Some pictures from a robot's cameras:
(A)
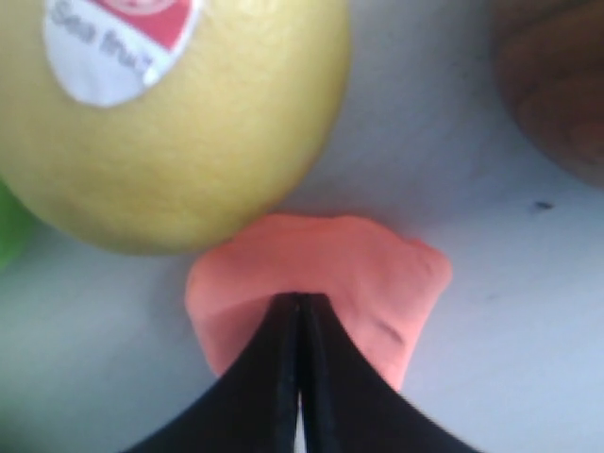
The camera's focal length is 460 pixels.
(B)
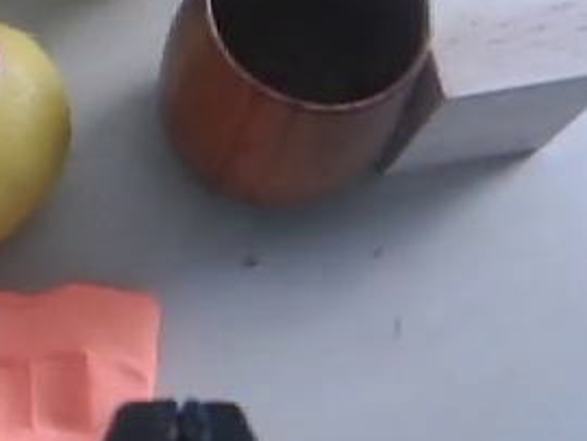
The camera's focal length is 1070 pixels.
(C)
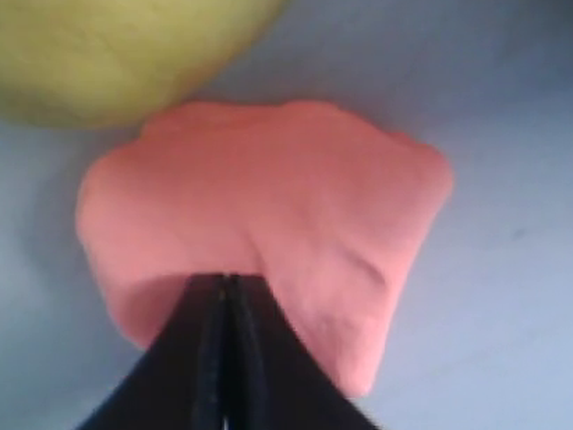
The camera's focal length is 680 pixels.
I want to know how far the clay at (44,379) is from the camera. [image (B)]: 12.2 inches
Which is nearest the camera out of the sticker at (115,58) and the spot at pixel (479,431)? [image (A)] the sticker at (115,58)
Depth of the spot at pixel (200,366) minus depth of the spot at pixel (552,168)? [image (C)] -2.0 inches
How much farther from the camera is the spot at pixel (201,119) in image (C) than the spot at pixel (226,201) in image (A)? 2.3 inches
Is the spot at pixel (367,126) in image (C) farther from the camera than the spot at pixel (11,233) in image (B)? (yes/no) no
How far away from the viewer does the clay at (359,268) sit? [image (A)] 4.6 inches
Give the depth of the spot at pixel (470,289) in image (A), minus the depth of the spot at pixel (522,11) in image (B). -8.3 inches
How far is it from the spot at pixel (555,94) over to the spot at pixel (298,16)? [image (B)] 3.3 inches
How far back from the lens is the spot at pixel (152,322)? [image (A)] 5.0 inches
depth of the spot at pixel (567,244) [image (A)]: 4.9 inches
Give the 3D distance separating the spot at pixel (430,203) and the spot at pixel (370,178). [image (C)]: 0.5 inches
